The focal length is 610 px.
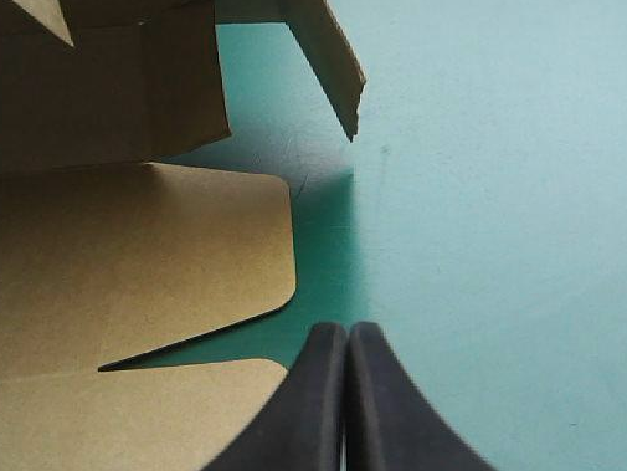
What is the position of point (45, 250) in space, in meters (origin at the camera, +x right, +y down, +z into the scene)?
(-0.160, 0.008, 0.377)

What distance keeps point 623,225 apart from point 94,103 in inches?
13.44

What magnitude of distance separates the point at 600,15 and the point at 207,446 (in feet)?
1.772

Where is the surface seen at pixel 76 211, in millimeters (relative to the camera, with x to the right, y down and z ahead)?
(-151, -15, 401)

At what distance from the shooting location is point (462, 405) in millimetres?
289

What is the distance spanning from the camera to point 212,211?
1.303ft

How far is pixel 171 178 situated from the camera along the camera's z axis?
42.5 cm

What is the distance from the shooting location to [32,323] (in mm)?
338

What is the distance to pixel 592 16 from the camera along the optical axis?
581 mm

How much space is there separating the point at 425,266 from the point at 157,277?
0.506 feet

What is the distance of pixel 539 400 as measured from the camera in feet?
0.946

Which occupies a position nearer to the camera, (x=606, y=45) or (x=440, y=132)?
(x=440, y=132)

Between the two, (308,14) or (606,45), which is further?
(606,45)

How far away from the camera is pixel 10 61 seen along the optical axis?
1.282 ft

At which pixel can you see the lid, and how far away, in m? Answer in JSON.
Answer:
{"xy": [106, 434], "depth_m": 0.288}

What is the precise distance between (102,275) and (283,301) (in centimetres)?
10.7

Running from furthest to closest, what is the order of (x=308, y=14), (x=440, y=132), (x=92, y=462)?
(x=440, y=132)
(x=308, y=14)
(x=92, y=462)

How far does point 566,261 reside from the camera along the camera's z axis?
0.351 meters
